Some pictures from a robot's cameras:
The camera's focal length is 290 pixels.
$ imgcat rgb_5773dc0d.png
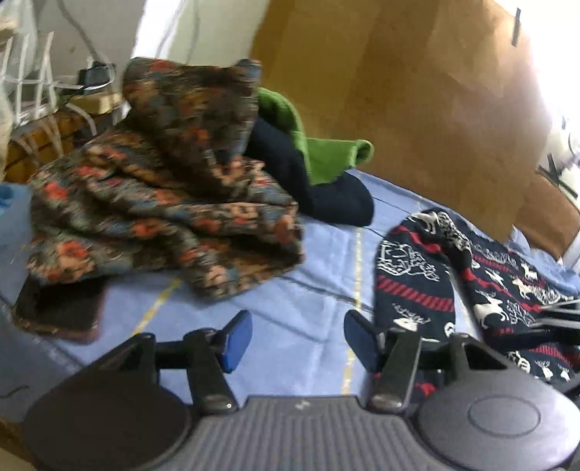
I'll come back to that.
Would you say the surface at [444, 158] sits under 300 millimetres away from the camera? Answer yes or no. No
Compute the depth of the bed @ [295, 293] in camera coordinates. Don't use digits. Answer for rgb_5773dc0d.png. Two hundred forty-nine millimetres
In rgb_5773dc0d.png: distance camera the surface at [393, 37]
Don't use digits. Four hundred sixty-seven millimetres
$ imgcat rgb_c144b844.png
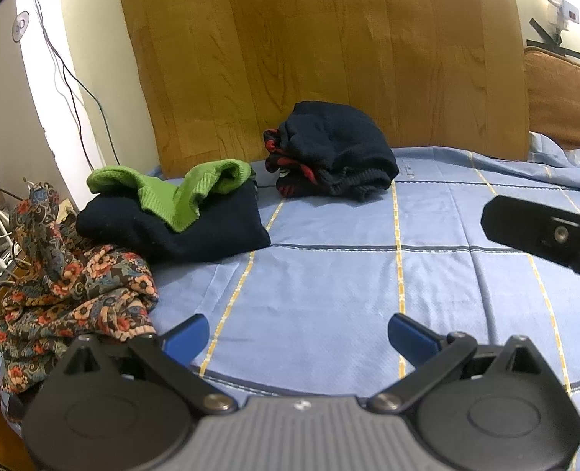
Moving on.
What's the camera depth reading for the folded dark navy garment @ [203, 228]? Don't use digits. Three hundred seven millimetres
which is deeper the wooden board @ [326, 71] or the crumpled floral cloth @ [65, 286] The wooden board
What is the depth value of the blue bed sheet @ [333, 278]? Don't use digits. Two hundred sixty-four millimetres
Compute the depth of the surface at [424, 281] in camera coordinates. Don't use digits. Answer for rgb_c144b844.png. Two hundred thirty-seven millimetres
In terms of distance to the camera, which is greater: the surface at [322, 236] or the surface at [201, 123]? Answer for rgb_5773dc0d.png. The surface at [322, 236]
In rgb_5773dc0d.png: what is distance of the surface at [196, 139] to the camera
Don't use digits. Two hundred twenty-one millimetres
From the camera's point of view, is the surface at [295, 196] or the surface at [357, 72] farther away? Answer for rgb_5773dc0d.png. The surface at [357, 72]
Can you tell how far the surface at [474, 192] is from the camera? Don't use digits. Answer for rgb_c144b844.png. Three hundred thirty-eight millimetres
